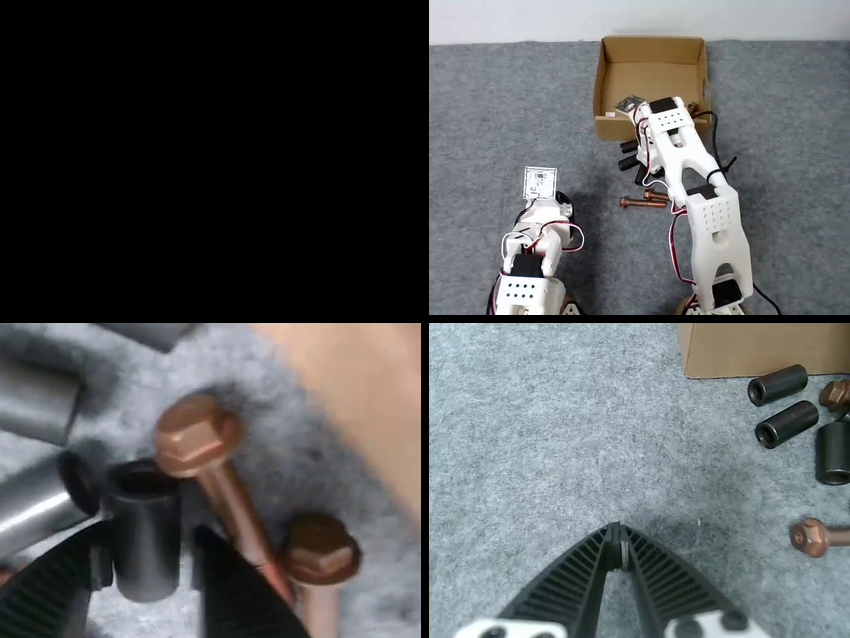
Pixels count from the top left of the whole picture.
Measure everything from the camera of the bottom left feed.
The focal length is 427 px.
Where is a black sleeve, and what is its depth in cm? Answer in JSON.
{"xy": [145, 508], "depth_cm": 9.5}
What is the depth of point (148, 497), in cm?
9.5
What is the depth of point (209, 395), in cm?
9.5
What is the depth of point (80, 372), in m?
0.098
